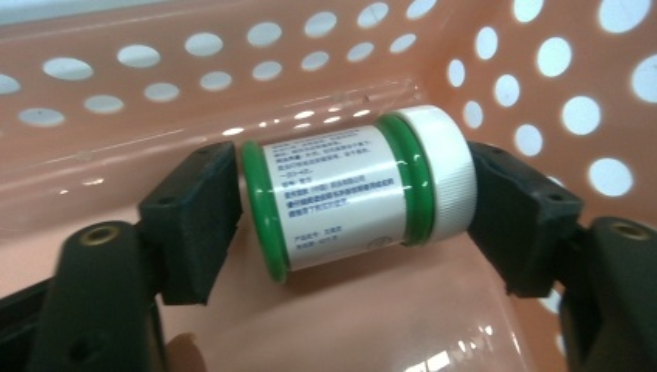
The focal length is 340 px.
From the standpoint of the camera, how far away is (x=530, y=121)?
0.089 metres

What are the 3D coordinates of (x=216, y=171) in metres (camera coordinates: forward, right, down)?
(0.080, -0.027, -0.004)

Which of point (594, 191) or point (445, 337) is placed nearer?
point (594, 191)

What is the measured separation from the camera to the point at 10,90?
0.075 m

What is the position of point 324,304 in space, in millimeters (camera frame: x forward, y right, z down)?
(108, -1, 38)

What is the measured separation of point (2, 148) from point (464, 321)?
0.486ft

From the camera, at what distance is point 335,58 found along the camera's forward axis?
10.4 centimetres

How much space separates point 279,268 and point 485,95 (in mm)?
78

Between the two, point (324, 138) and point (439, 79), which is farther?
point (439, 79)

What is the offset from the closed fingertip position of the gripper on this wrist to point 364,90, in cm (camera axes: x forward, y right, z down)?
(1.7, 0.9, -3.1)

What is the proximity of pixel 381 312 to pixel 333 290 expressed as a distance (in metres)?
0.017

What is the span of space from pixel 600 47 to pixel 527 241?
0.043 meters

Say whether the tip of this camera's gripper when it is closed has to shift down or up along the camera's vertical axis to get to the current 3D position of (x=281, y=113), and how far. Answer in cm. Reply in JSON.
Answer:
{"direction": "up", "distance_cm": 2.1}

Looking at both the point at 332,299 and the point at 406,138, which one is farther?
the point at 332,299

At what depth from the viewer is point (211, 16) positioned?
74 mm

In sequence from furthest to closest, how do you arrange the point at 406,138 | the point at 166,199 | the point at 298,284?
1. the point at 298,284
2. the point at 406,138
3. the point at 166,199

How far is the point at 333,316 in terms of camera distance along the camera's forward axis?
10.8cm

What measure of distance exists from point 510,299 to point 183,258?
0.351 feet

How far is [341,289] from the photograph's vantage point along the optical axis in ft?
0.361

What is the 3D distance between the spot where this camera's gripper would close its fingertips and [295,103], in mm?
32

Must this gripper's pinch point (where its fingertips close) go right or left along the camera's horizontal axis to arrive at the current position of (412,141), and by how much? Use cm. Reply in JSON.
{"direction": "right", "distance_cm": 1.7}

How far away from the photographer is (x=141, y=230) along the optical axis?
6.5 cm

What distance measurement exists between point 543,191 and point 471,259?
5.8 cm

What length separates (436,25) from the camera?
101 millimetres

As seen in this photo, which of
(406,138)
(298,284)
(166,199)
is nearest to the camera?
(166,199)

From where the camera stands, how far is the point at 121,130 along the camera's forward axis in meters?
0.102

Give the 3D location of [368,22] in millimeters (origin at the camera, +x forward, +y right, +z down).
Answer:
(93, 11, -46)
